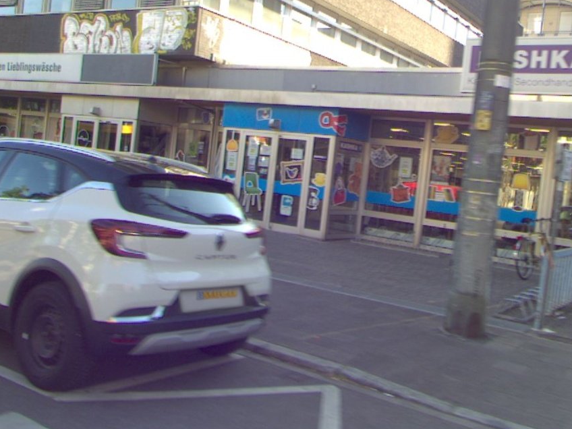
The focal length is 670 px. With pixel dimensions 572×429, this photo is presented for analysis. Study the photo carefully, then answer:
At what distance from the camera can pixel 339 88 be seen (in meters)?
15.6

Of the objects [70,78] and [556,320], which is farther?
[70,78]

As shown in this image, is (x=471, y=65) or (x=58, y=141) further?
(x=58, y=141)

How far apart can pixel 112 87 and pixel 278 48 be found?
16.6 feet

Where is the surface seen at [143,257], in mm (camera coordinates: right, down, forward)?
(-904, 262, 4356)

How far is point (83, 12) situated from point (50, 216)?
17457 millimetres

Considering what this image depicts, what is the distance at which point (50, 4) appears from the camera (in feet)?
71.9

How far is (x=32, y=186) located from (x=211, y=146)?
12566 millimetres

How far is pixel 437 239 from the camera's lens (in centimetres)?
1634

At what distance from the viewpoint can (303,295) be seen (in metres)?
8.84

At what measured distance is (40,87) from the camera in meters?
19.9

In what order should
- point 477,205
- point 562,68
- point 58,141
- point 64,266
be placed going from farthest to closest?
point 58,141, point 562,68, point 477,205, point 64,266

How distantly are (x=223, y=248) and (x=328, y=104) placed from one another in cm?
967

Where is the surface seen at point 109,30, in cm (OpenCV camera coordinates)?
(-504, -512, 1943)

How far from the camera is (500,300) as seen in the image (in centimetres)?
966

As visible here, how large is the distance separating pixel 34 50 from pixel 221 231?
746 inches

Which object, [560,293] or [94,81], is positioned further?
[94,81]

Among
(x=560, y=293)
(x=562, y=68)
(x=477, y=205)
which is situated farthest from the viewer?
(x=562, y=68)

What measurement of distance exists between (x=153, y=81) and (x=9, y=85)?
6068 millimetres

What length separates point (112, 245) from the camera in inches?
167

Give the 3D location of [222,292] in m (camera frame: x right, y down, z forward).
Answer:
(-0.44, 0.53, 4.77)

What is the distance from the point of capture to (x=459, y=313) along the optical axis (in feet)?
23.2

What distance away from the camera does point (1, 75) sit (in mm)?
21523
